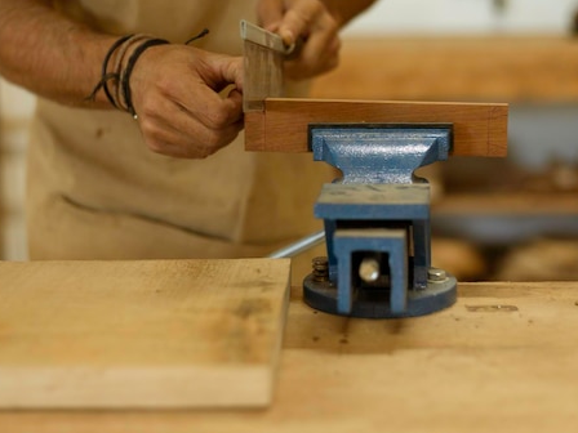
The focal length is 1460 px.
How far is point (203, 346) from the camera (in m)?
1.111
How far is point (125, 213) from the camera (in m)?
1.654
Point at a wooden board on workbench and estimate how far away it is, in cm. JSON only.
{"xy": [333, 111], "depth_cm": 131.9}
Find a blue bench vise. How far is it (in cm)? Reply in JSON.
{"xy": [378, 222], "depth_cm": 119.6}
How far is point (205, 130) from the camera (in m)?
1.350
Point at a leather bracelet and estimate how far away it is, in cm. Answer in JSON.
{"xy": [129, 71], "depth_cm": 140.6}
